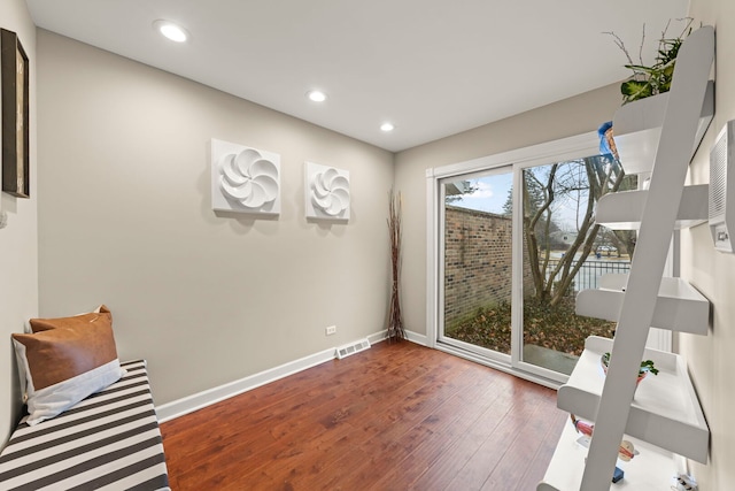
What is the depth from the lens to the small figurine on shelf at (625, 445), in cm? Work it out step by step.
Edge pixels: (569, 415), (634, 456)
Real span across the view ≈ 30.7 cm
Apparent span = sqrt((634 - 569)^2 + (456 - 415)^2) = 77 px
Focal length ≈ 290 px
Distance = focal length * real span / apparent span = 290 * 30.7 / 77 = 115.6 cm
